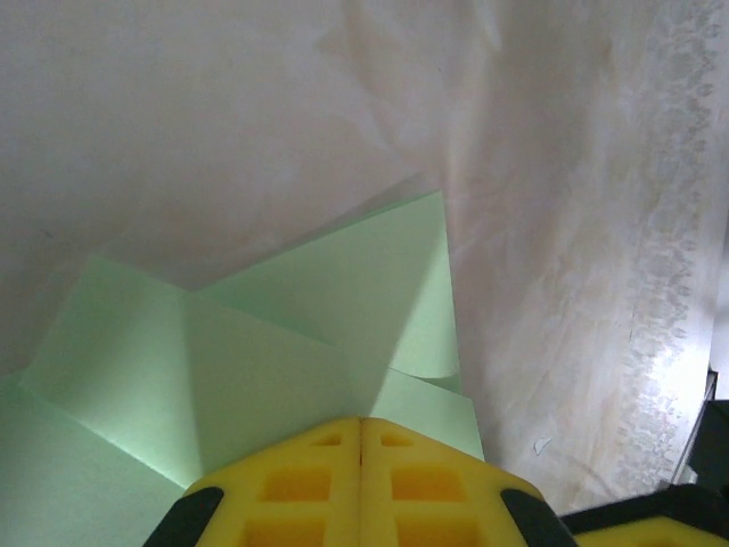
Please report the distance between the lens and point column 137, row 136. No need to be exact.
About 0.06 m
What's the distance to point column 103, row 475 from the camera position? No need to be exact.
About 0.06 m
Judge whether point column 186, row 419 lies more than 0.13 m away from the camera.
No
